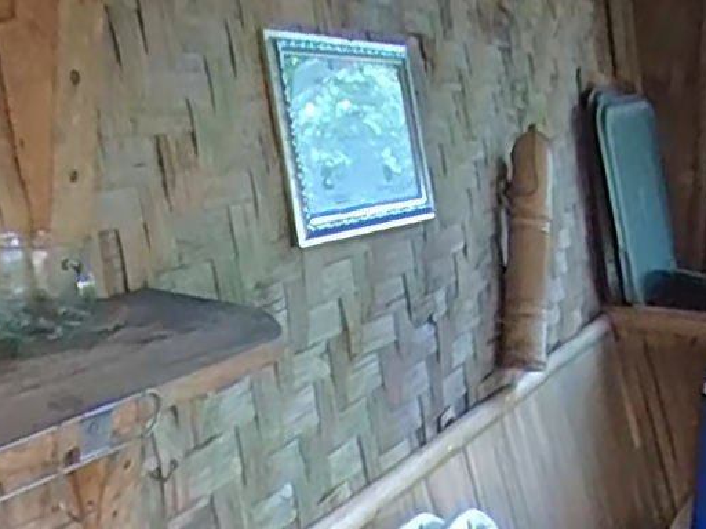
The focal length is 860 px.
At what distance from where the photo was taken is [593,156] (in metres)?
2.02

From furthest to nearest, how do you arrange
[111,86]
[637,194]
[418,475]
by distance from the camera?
[637,194], [418,475], [111,86]

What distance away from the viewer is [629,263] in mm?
2025

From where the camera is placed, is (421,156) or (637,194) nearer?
(421,156)

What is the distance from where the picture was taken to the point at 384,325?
1.20 meters

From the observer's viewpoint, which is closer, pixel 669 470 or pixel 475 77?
pixel 475 77

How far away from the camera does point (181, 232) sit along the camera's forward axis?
2.858ft

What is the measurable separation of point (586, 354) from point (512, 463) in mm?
566

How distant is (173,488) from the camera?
83.0cm

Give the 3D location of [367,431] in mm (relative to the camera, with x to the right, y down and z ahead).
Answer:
(19, 221, 1139)

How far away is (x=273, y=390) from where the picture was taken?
0.99 m

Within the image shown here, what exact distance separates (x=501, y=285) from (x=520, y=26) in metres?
0.62

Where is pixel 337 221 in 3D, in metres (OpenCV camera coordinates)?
(-0.020, -0.055, 1.087)

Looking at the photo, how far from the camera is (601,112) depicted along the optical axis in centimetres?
215.1

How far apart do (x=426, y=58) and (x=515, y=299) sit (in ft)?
1.44

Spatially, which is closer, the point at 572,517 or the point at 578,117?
the point at 572,517

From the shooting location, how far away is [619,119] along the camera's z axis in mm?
2141

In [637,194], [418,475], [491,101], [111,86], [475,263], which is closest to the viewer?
[111,86]

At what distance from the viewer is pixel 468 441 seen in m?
1.34

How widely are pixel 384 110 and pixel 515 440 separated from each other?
66.2 cm

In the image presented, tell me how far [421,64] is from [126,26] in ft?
2.09

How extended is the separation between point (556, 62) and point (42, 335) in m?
1.60

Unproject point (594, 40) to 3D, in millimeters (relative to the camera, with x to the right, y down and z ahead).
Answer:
(619, -574, 2229)
